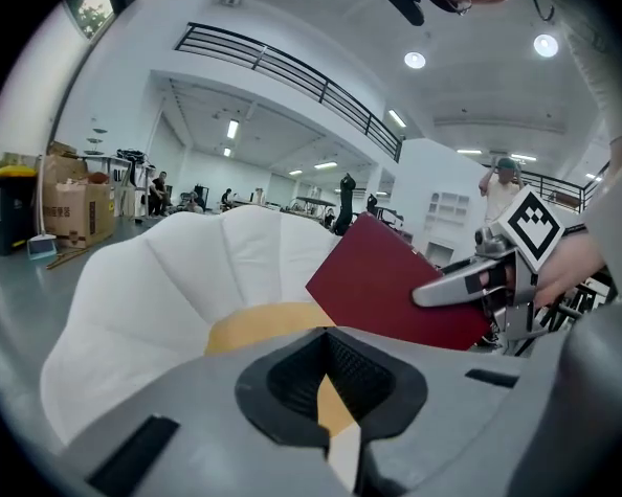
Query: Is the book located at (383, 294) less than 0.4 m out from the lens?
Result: Yes.
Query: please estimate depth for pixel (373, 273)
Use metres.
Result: Around 0.208 m.
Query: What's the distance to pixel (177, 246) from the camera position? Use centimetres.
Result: Around 33.3 cm.
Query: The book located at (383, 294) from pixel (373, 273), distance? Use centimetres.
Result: Around 3.2 cm.
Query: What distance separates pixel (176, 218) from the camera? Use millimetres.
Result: Around 371 mm.
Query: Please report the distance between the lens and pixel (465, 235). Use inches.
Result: Around 108.6 in.
